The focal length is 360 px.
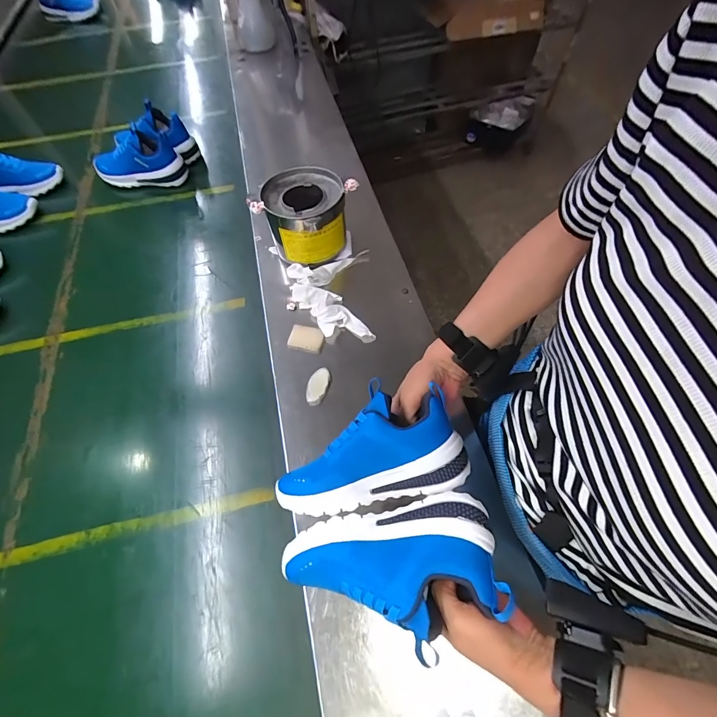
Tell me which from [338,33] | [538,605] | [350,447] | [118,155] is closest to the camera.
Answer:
[350,447]

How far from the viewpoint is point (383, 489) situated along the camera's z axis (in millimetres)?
368

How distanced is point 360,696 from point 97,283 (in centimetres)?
73.1

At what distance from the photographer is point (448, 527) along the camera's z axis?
32.3cm

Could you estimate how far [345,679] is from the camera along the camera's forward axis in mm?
376

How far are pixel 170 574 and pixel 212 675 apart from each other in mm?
123

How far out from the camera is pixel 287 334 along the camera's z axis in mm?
608

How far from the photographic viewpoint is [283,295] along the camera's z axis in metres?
0.654

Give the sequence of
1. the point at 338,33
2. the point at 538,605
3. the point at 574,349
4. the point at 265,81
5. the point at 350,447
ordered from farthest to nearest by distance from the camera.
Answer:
the point at 338,33
the point at 265,81
the point at 538,605
the point at 350,447
the point at 574,349

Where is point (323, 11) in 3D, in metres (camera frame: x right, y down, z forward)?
(-0.118, -1.180, 1.232)

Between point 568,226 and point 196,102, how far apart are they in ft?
4.167

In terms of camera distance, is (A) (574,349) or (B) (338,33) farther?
(B) (338,33)

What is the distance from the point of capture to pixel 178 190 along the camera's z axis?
83.8 cm

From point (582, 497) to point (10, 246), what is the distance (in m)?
1.059

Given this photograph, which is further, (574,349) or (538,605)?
(538,605)

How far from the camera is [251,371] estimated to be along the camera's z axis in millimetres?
606

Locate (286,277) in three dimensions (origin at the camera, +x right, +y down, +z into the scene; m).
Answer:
(-0.130, -0.147, 0.656)

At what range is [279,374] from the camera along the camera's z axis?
0.567 metres

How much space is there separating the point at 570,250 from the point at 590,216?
6.1cm

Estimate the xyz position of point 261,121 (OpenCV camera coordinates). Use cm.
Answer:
(-30.9, -75.6, 115.4)

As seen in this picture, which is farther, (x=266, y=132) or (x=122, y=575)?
(x=266, y=132)

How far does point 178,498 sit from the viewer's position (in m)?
0.498

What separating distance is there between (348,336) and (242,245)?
0.345m
